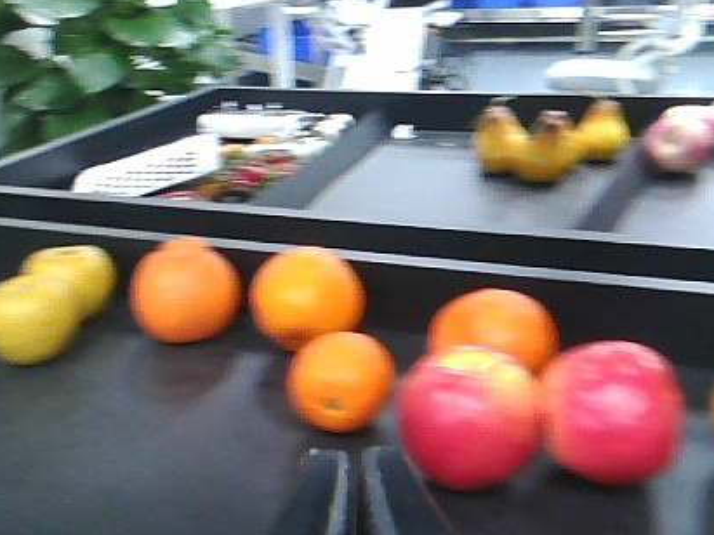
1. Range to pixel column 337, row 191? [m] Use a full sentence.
Pixel column 337, row 191 lies at roughly 1.217 m from the camera.
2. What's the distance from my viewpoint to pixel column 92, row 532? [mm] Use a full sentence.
Measured from the camera, pixel column 92, row 532 is 542 mm away.
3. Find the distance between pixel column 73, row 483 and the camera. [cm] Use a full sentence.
In camera coordinates, pixel column 73, row 483 has a depth of 59.2 cm.
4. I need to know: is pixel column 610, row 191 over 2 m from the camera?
no
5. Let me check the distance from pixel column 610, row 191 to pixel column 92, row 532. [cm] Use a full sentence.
Pixel column 610, row 191 and pixel column 92, row 532 are 74.9 cm apart.
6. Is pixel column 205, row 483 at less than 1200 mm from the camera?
yes
